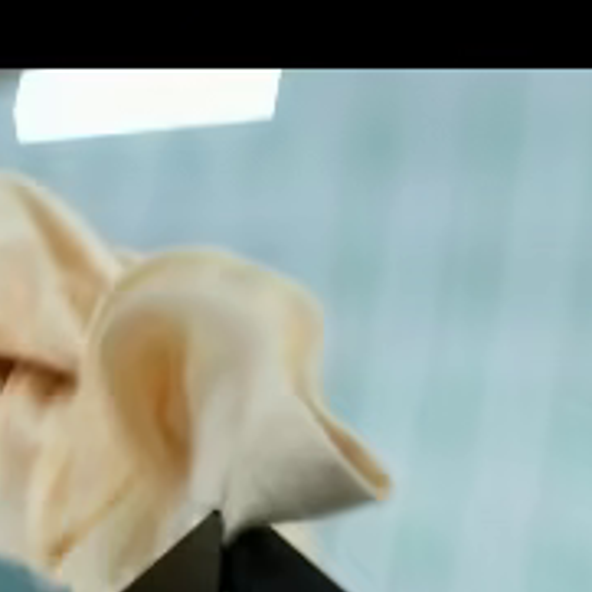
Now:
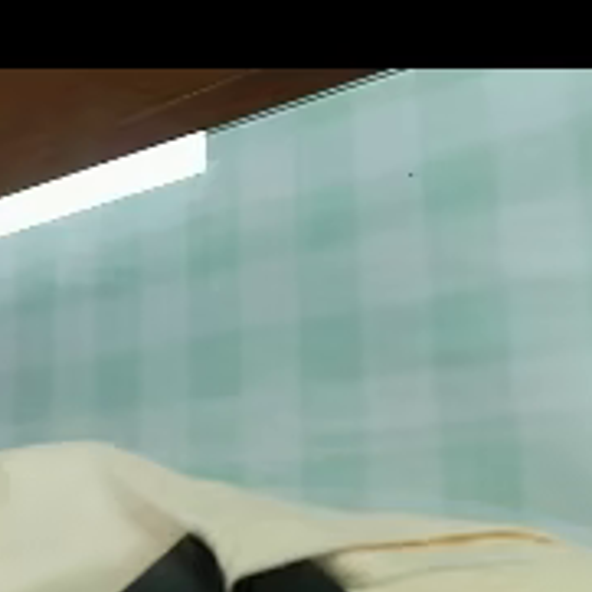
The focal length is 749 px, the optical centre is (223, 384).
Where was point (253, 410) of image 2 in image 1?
[386, 335]
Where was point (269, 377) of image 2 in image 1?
[407, 310]
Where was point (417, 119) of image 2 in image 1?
out of view
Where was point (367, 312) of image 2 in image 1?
[512, 272]
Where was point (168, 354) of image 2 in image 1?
[313, 272]
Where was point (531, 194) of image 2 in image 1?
out of view
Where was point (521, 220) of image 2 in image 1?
out of view
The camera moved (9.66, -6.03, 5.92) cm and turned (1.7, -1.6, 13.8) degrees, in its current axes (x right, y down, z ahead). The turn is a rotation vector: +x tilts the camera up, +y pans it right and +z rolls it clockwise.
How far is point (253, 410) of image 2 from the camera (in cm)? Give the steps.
Match in image 1: (386, 335)
Lens distortion: small
Without the rotation = (386, 335) rotated by (-1.7, 1.6, -13.8) degrees = (394, 317)
Parallax in x = 394 − 253 = 141 px
Pixels from centre = 394 − 223 = 171 px
Depth = (focal length × move right − pixels from centre × move ahead) / parallax = (749 × 9.66 − 171 × 5.92) / 141 = (7235.34 − 1012.32) / 141 = 6223.02 / 141 = 44.1 cm
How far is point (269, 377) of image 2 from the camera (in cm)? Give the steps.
Match in image 1: (407, 310)
Lens distortion: small
Without the rotation = (407, 310) rotated by (-1.7, 1.6, -13.8) degrees = (408, 287)
Parallax in x = 408 − 269 = 139 px
Pixels from centre = 408 − 223 = 185 px
Depth = (focal length × move right − pixels from centre × move ahead) / parallax = (749 × 9.66 − 185 × 5.92) / 139 = (7235.34 − 1095.2) / 139 = 6140.14 / 139 = 44.2 cm
